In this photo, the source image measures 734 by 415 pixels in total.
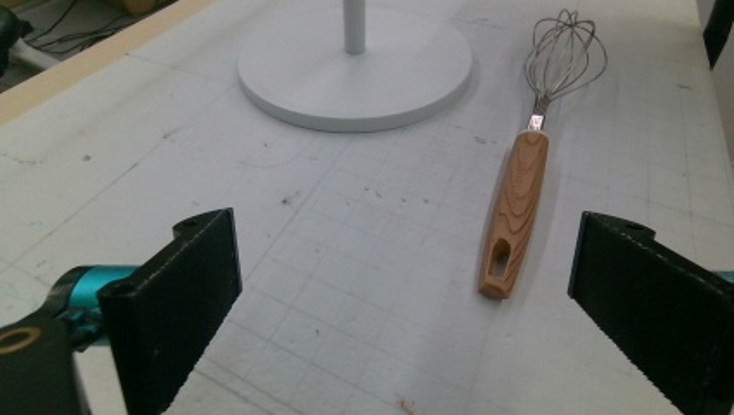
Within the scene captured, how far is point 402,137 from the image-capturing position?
28.2 cm

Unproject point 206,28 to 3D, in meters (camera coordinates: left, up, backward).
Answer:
(0.172, 0.192, -0.399)

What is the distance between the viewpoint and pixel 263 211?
0.237 metres

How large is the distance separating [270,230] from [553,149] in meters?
0.207

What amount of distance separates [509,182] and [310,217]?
123mm

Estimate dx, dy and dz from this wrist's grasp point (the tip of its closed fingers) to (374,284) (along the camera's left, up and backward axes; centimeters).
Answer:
(0.6, -3.4, -9.1)

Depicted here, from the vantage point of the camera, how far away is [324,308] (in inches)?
7.71

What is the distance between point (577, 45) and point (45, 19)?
2.355 m

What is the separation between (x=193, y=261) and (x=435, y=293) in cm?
14.7

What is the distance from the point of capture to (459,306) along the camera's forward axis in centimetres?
19.6

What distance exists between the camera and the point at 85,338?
0.219ft

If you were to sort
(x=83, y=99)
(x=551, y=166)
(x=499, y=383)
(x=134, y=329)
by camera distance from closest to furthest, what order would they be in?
(x=134, y=329) → (x=499, y=383) → (x=551, y=166) → (x=83, y=99)

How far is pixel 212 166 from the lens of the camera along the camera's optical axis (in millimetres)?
264

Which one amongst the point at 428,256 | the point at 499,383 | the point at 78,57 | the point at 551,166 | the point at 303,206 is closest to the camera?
the point at 499,383

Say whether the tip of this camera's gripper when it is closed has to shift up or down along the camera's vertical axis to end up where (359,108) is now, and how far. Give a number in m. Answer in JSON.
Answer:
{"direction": "up", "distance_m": 0.083}

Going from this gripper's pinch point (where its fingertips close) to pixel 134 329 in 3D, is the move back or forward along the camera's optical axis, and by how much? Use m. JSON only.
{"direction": "back", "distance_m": 0.053}

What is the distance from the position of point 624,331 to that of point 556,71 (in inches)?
13.00

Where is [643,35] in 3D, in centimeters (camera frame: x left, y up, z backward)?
(-28.6, 17.9, -38.7)

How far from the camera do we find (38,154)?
27.3cm

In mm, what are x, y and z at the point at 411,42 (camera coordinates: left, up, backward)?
(-41, 156, -352)

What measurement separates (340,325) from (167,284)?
0.432 ft

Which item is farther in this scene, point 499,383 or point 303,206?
point 303,206

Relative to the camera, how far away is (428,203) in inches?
9.49

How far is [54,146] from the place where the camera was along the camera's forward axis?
0.916ft

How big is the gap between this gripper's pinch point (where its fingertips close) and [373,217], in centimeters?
12.1

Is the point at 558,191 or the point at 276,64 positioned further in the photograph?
the point at 276,64
